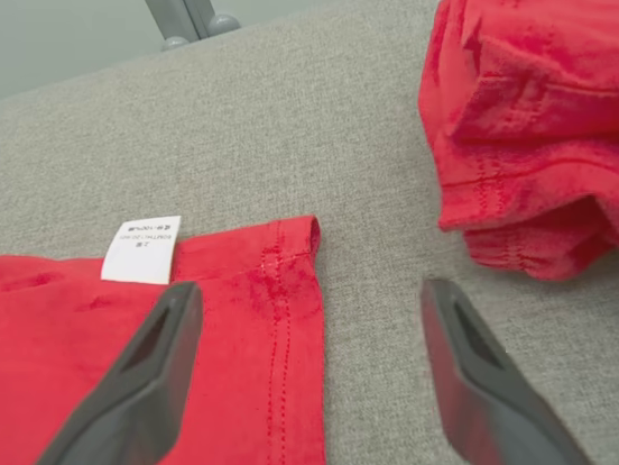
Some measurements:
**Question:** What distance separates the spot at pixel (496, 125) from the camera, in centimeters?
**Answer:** 14.3 centimeters

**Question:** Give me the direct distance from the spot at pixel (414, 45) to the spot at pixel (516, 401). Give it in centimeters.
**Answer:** 23.2 centimeters

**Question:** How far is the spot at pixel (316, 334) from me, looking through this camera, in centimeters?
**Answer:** 17.9 centimeters

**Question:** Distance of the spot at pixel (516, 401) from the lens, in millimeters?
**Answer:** 77 millimeters

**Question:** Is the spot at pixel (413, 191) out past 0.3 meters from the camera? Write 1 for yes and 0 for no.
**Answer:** 0

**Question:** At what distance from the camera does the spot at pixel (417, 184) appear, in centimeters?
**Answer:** 21.3 centimeters

